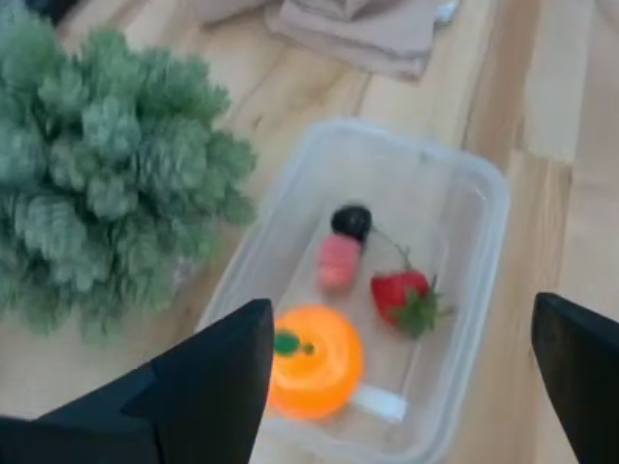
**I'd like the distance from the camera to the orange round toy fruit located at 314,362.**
23.2 centimetres

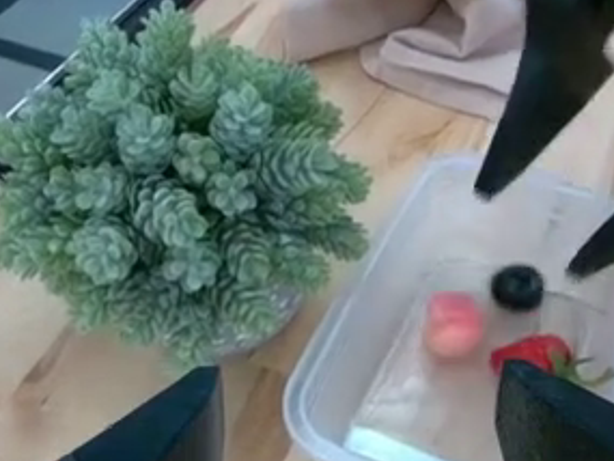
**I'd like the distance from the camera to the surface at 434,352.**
32.8 centimetres

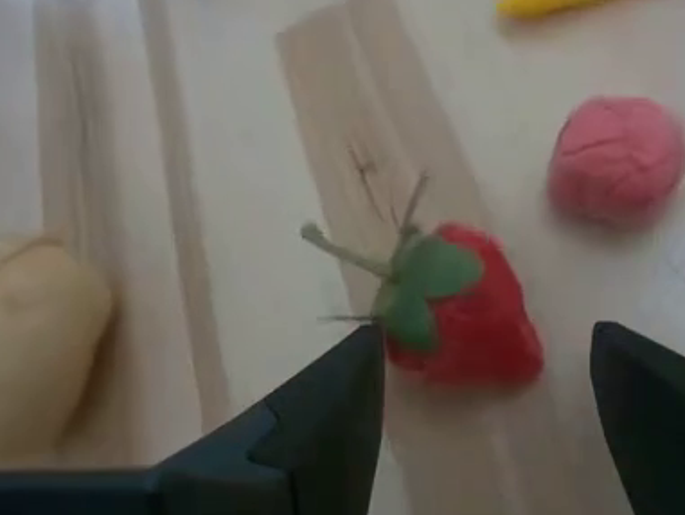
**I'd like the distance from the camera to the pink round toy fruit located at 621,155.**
10.7 centimetres

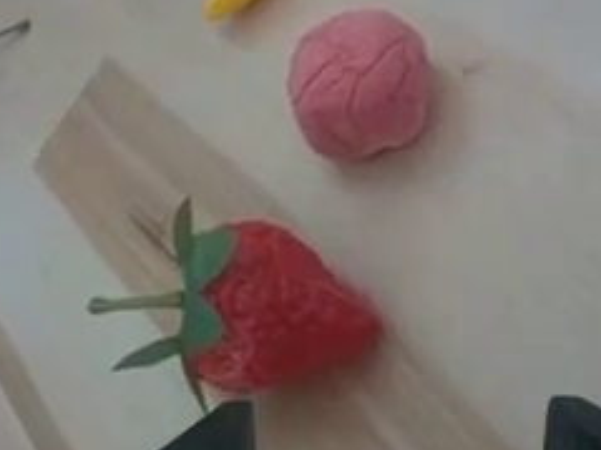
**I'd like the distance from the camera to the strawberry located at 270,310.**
13.9 centimetres

